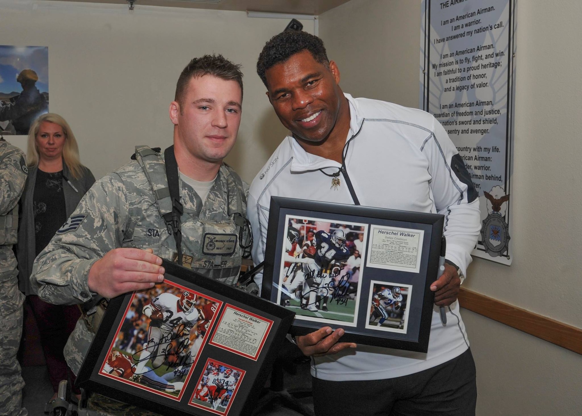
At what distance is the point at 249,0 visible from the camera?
4.11 meters

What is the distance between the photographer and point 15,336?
302cm

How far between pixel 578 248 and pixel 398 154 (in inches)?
41.9

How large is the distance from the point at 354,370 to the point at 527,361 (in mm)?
1264

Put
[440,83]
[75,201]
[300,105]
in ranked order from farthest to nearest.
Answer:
[75,201], [440,83], [300,105]

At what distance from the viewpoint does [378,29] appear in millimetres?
3582

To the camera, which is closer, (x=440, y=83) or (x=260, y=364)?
(x=260, y=364)

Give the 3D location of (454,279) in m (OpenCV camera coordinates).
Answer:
(0.51, 0.23, 1.51)

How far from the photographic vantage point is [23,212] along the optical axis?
356 centimetres

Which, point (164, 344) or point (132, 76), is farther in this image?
point (132, 76)

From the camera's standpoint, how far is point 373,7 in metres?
3.63

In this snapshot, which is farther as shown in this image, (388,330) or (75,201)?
(75,201)

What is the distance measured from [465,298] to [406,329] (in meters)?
1.51

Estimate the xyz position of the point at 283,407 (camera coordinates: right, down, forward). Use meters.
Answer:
(-0.06, 1.54, 3.72)

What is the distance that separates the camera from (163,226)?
1.62 metres

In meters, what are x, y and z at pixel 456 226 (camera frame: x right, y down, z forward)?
(0.58, 0.07, 1.68)

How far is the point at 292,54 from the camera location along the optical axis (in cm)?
162

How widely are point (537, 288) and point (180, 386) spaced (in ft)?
5.85

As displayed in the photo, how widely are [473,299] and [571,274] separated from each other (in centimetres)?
67

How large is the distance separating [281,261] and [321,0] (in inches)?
129

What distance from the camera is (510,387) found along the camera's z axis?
2498 mm

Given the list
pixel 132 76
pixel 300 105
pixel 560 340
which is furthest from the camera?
pixel 132 76

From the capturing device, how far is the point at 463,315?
2.85 metres
